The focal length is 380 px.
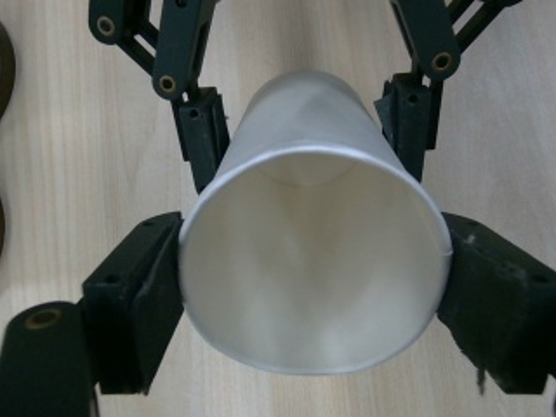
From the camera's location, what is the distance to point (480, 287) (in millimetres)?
73

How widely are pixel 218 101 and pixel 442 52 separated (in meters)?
0.071

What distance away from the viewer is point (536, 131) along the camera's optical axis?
0.615 feet

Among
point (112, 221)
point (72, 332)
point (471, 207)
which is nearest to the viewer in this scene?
point (72, 332)

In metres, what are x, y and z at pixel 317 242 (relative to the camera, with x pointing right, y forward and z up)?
(0.012, 0.117, -0.010)

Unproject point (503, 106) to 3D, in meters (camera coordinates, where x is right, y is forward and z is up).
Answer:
(0.114, 0.191, 0.052)

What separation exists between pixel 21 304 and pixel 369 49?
0.812 ft

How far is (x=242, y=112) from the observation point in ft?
0.691

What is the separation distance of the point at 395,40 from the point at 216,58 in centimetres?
10.0

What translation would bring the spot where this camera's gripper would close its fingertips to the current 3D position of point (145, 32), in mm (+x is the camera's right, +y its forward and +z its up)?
(-49, 0, 61)

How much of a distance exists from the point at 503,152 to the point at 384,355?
0.483 feet

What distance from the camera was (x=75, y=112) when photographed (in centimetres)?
22.7

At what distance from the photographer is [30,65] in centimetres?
23.6

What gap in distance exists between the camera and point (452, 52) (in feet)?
0.334

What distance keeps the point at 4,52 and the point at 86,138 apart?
77 millimetres

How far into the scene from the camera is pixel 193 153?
0.413 feet

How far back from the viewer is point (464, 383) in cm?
18.0

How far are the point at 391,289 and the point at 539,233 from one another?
0.438 ft

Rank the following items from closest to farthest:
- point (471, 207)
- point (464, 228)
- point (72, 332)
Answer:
point (72, 332) → point (464, 228) → point (471, 207)

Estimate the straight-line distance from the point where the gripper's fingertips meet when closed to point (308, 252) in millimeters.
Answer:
6

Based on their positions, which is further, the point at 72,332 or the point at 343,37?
the point at 343,37

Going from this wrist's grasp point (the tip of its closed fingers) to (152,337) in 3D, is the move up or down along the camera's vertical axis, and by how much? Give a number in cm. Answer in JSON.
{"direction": "down", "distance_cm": 1.7}

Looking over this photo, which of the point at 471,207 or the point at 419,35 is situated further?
the point at 471,207

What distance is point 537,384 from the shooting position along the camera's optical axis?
68 millimetres

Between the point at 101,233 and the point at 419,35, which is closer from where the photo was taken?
the point at 419,35

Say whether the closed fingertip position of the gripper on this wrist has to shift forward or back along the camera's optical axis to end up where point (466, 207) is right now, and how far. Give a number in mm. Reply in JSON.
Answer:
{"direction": "forward", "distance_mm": 75}

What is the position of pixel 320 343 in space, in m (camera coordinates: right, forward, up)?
(0.011, 0.095, -0.034)
